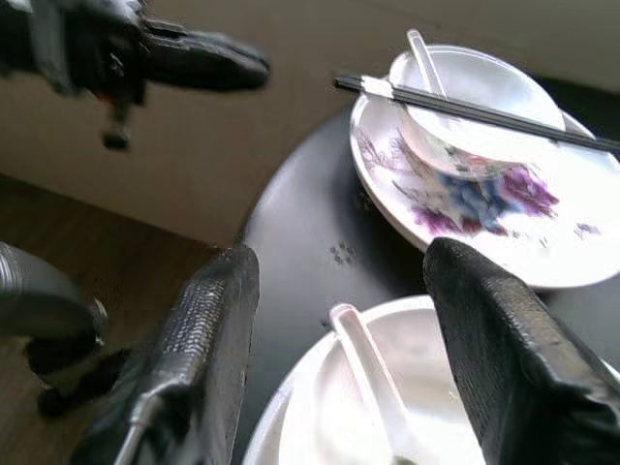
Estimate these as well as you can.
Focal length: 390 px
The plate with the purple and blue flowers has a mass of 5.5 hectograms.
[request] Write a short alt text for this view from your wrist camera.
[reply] Black gripper fingers reach over white tableware on a dark round-edged table.
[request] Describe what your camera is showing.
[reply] Your black gripper fingers are over a white dish with a white spoon on a dark table, near a floral plate holding a bowl, another spoon and dark chopsticks, with part of another robotic gripper at the upper left.
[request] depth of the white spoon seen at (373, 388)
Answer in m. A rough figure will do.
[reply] Roughly 0.18 m.
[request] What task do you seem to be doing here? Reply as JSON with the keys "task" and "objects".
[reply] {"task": "handling tableware on a dark table", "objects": ["white spoons", "white bowls", "floral plate", "dark chopsticks"]}
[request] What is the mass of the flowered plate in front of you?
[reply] The flowered plate has a mass of 5.5 hectograms.
